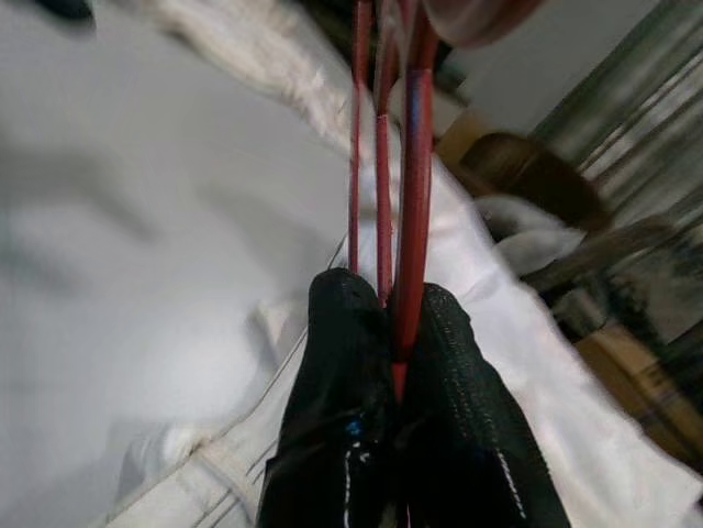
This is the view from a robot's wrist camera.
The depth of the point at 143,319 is 27.2 centimeters.
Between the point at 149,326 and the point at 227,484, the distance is 11.1 centimeters.
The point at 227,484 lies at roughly 21.0 centimeters from the camera.
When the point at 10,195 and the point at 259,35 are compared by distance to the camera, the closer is the point at 10,195.
